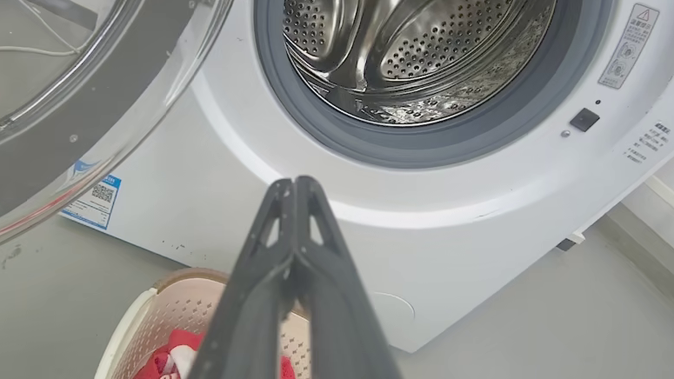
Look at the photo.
Pixel (104,231) is at a depth of 601 millimetres.
Of pixel (584,159) and pixel (603,316), the more distant from the viewpoint is pixel (603,316).
From where the picture was taken, pixel (468,199) is about 553 millimetres away.
